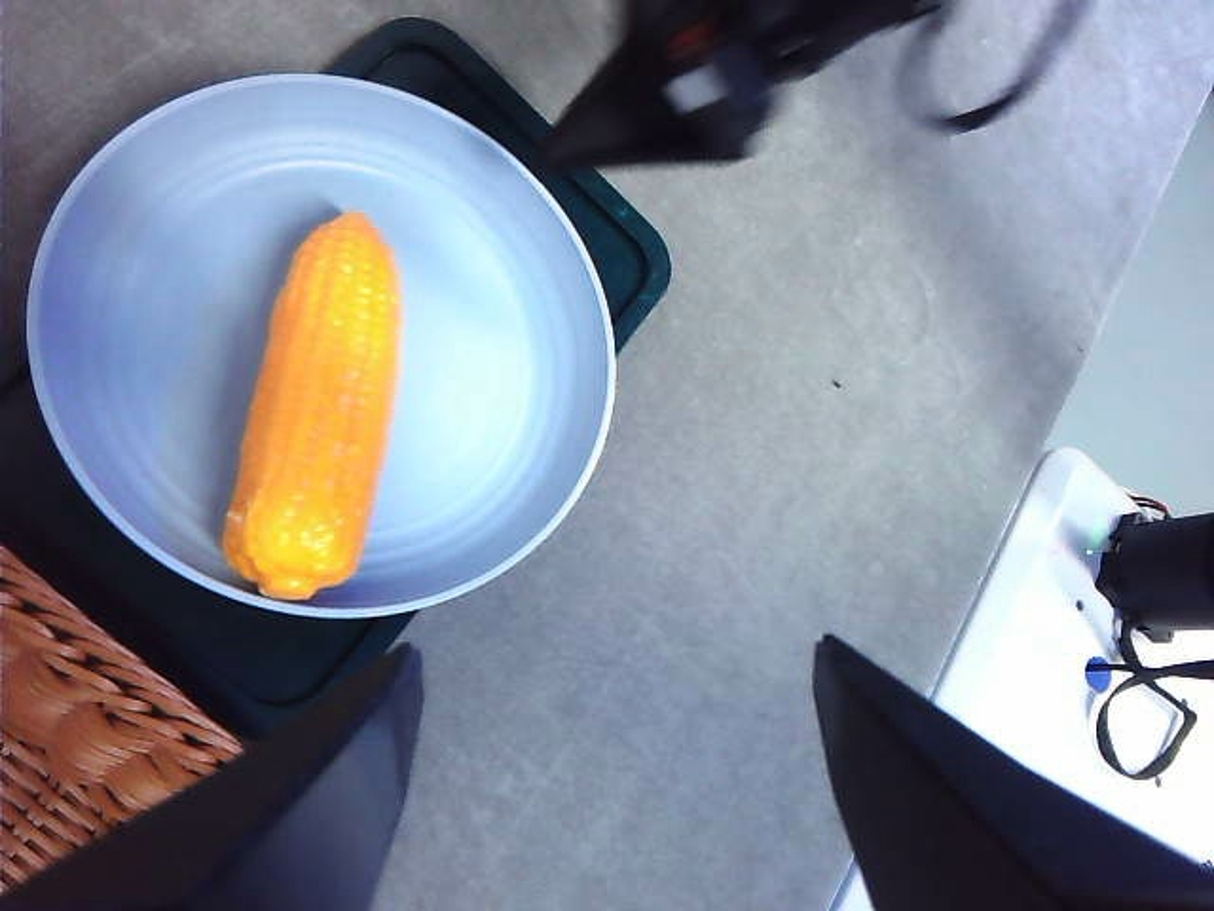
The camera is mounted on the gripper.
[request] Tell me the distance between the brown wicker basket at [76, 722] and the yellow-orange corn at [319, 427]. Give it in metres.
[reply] 0.111 metres
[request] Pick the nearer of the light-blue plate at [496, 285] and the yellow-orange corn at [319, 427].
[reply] the yellow-orange corn
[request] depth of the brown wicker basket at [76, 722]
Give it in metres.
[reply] 0.255 metres
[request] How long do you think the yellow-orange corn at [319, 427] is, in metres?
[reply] 0.139 metres
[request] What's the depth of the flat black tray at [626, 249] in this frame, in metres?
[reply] 0.402 metres
